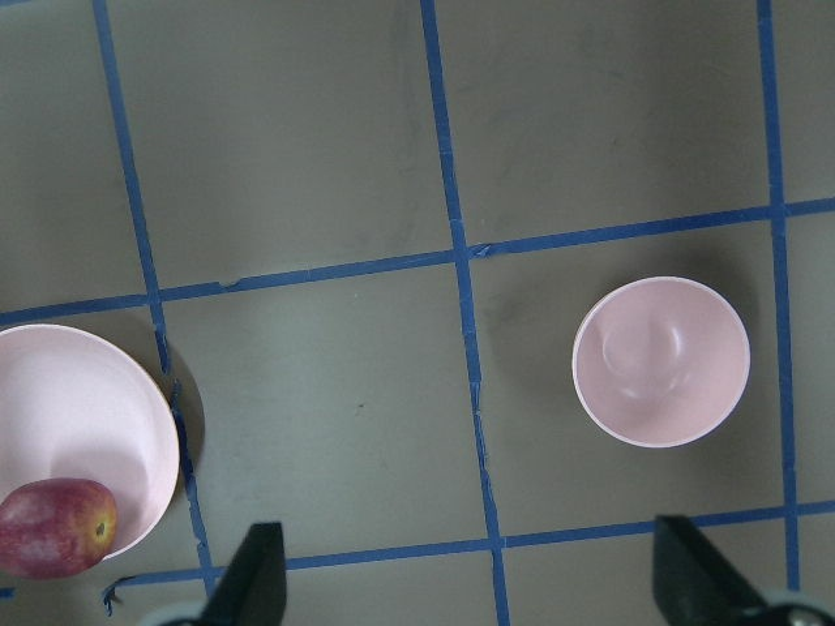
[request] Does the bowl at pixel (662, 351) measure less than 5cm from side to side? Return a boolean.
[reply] False
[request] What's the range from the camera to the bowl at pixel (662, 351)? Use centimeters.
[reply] 45.5cm, roughly.
